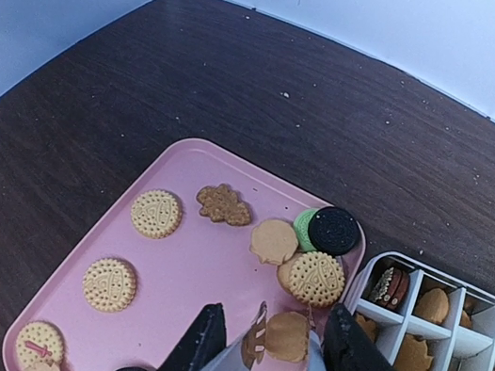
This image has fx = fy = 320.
Input: Does the black cookie at column 334, row 233 surpass 8.5 centimeters in width? Return a boolean.
Output: false
Input: Tell me how far into the scene the green cookie at column 300, row 223 sits, measured from the camera. Give it in centimetres. Leave out the unit.
Output: 28.6
